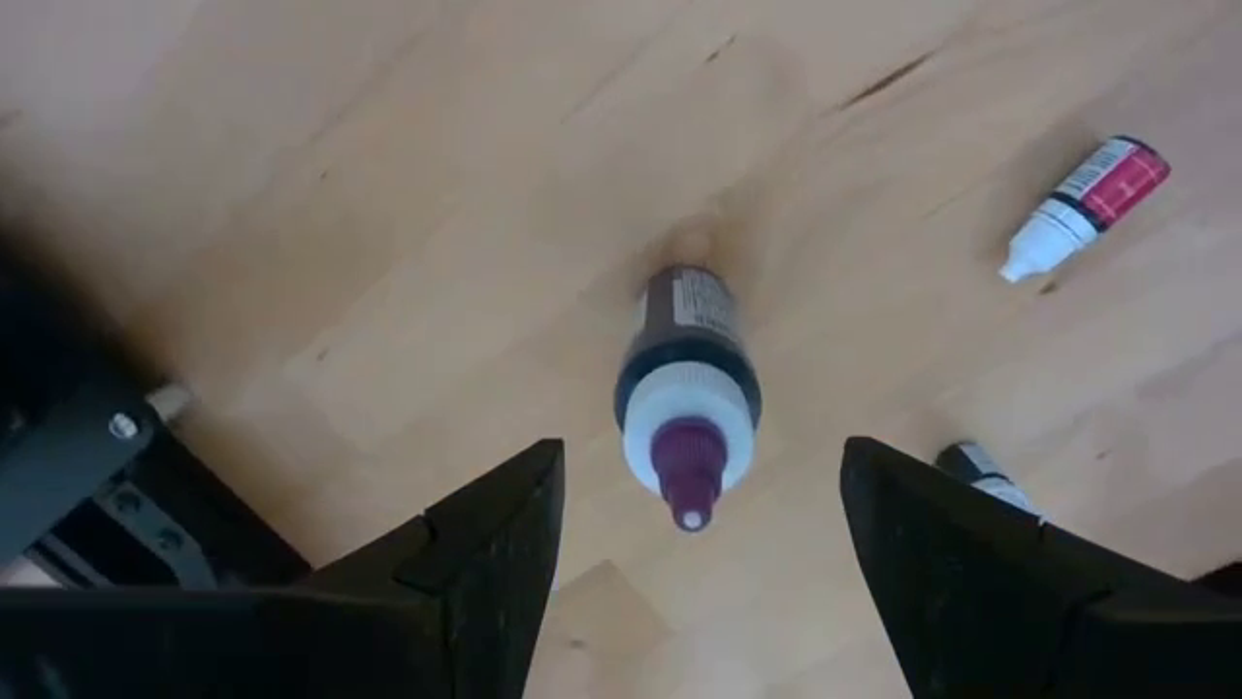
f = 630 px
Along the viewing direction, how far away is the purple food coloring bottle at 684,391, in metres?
0.135 metres
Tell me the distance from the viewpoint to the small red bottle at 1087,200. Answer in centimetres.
18.6 centimetres
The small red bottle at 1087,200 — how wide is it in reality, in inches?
0.7 inches
